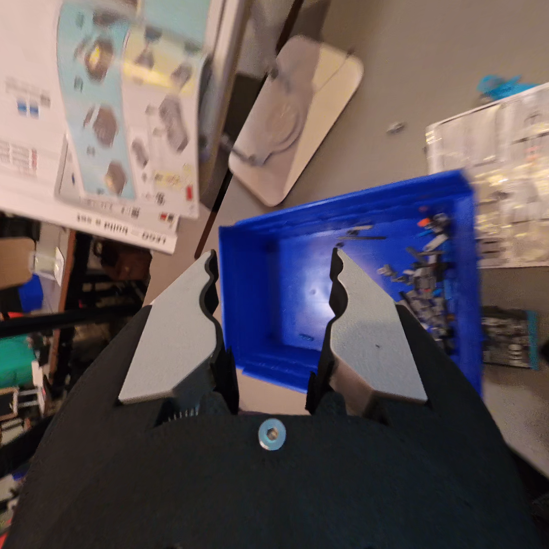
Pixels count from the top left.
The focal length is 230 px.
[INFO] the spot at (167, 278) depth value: 611 mm
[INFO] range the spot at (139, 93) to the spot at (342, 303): 252 mm
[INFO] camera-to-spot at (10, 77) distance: 217 mm
